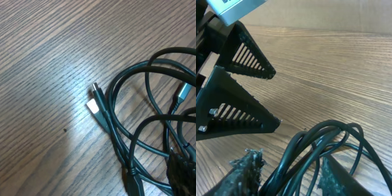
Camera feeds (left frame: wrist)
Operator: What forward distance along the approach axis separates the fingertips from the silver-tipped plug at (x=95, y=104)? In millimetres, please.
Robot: About 98 millimeters
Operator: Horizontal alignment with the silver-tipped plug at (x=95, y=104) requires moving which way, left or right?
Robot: Right
